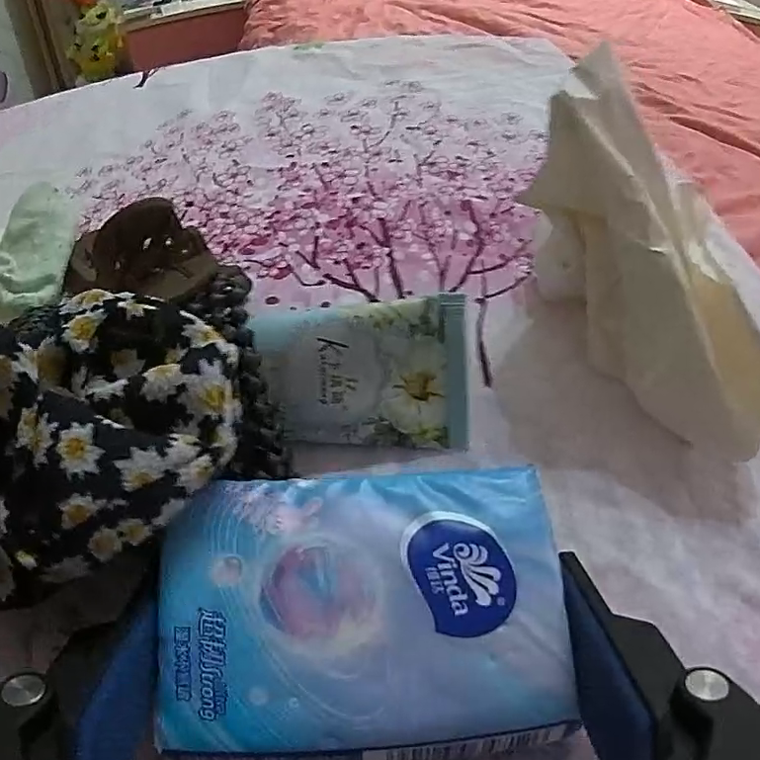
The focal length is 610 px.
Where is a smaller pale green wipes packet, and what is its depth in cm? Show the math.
Location: (371, 380)
Endpoints: (361, 303), (361, 446)
Apparent span = 446 - 303 = 143 px
Real span ≈ 3.4 cm
Distance from the camera = focal length · real span / apparent span = 610 · 3.4 / 143 = 14.5 cm
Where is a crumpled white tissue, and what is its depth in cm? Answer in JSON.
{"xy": [657, 282], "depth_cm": 12.8}
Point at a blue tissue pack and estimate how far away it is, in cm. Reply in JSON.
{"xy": [371, 608], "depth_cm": 9.6}
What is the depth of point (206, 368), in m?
0.103
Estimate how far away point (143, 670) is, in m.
0.089
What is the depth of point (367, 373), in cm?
14.1
